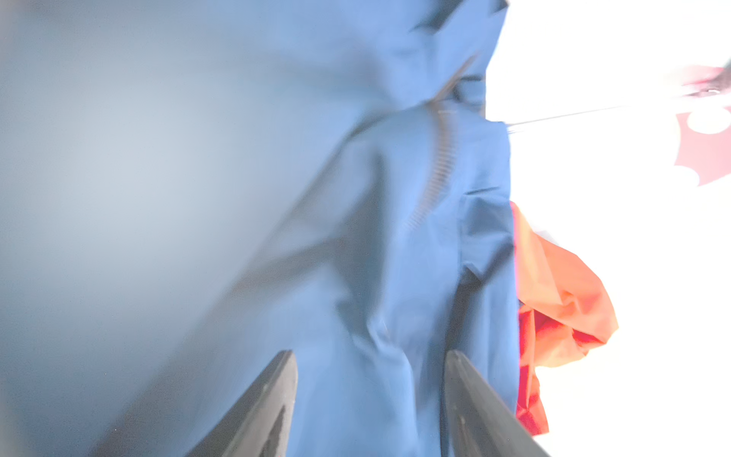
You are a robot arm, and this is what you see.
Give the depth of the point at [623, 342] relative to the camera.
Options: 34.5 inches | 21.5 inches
21.5 inches
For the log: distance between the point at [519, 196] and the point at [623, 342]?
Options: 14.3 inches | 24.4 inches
14.3 inches
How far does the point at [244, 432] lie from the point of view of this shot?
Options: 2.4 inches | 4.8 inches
2.4 inches
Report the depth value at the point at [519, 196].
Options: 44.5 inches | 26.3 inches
26.3 inches
